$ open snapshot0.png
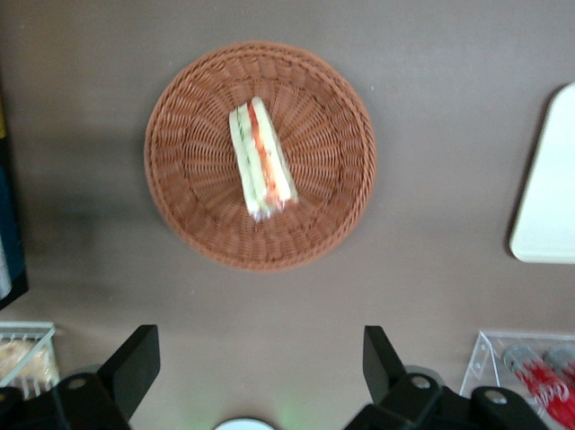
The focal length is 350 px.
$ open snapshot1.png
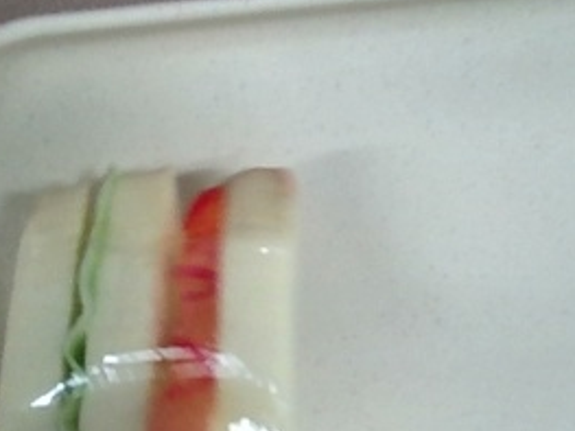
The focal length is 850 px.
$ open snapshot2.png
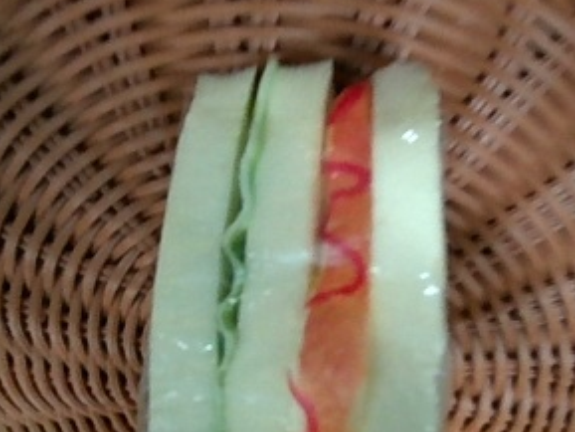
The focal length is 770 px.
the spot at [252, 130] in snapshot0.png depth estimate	17 inches
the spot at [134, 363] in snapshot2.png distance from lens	8 inches
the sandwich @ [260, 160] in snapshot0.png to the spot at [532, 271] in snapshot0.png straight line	19 inches
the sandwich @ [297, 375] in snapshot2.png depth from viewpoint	5 inches
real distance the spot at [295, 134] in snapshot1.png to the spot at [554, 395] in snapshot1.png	4 inches
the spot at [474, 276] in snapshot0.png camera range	22 inches
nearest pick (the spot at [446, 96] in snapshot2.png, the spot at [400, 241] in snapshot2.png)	The spot at [400, 241] in snapshot2.png
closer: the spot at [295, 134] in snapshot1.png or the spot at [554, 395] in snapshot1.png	The spot at [295, 134] in snapshot1.png
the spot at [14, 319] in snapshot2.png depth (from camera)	8 inches
